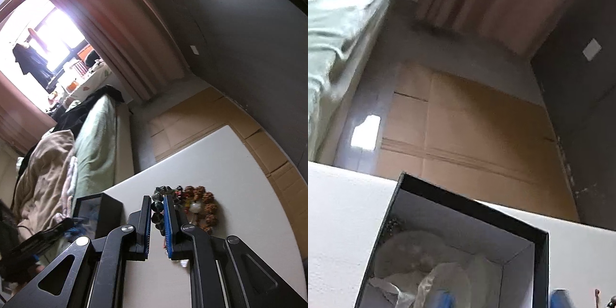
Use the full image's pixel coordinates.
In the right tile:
nearest pick (pixel [519, 173], the black box at [541, 272]): the black box at [541, 272]
nearest pick (pixel [320, 123], the white table at [317, 272]): the white table at [317, 272]
nearest pick (pixel [343, 22], pixel [308, 188]): pixel [308, 188]
nearest pick (pixel [587, 144], pixel [320, 304]): pixel [320, 304]
camera range to pixel [328, 173]: 0.216 m
dist the black box at [541, 272] to the white table at [317, 272]: 0.144 m
